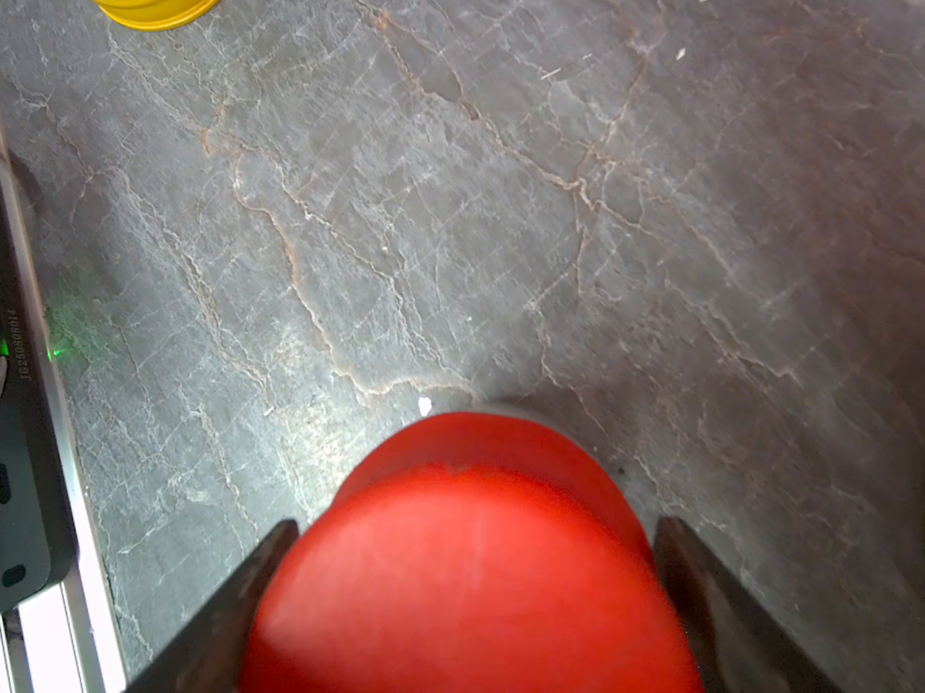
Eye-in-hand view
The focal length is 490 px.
**Question:** Estimate the distance between the fingertips and the red-capped jar seen at (465, 609). Use a full sentence.
**Answer:** From the end effector fingertips to the red-capped jar seen at (465, 609) it is 3.1 cm.

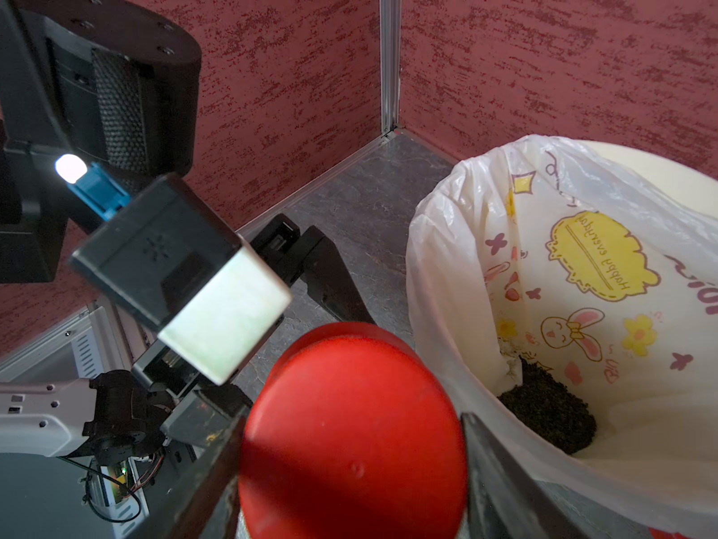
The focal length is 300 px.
**Question:** Estimate the distance between the fingertips and the white bag seen at (461, 279). Use a full sentence.
**Answer:** From the end effector fingertips to the white bag seen at (461, 279) it is 18.3 cm.

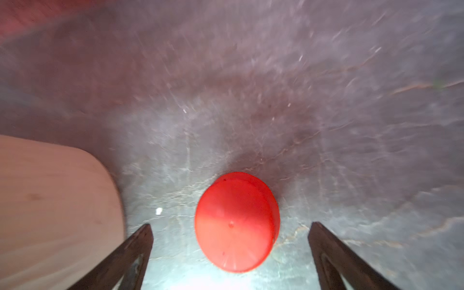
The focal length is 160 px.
**Question:** Estimate the distance between the fingertips and the red cap seen at (236, 223). Use a full sentence.
**Answer:** From the end effector fingertips to the red cap seen at (236, 223) it is 2.9 cm.

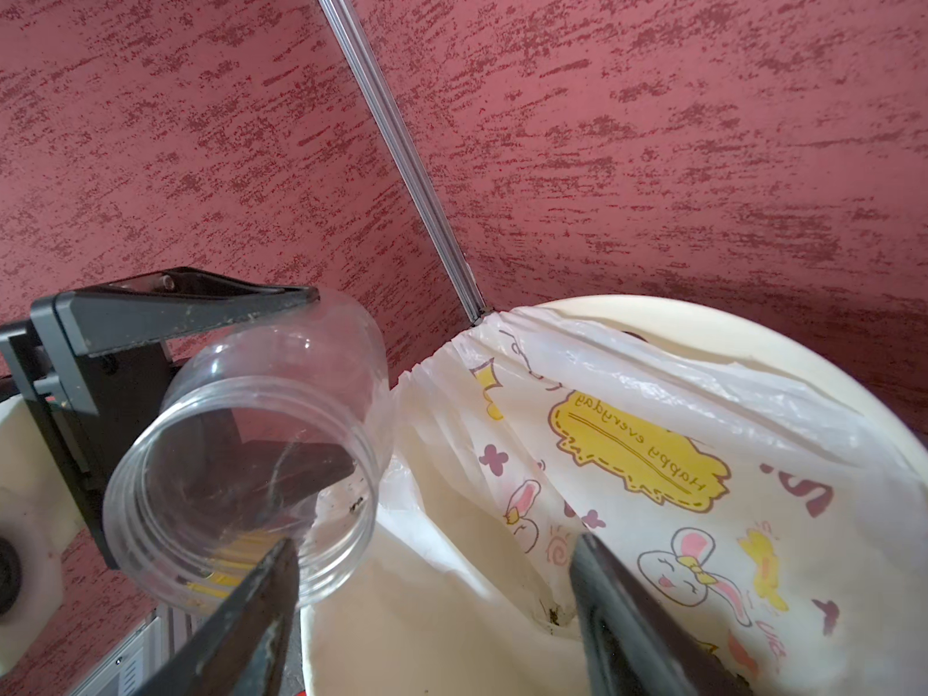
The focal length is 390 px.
**Question:** Estimate the distance between the fingertips and the printed white bag seen at (633, 459). Use a full sentence.
**Answer:** From the end effector fingertips to the printed white bag seen at (633, 459) it is 21.2 cm.

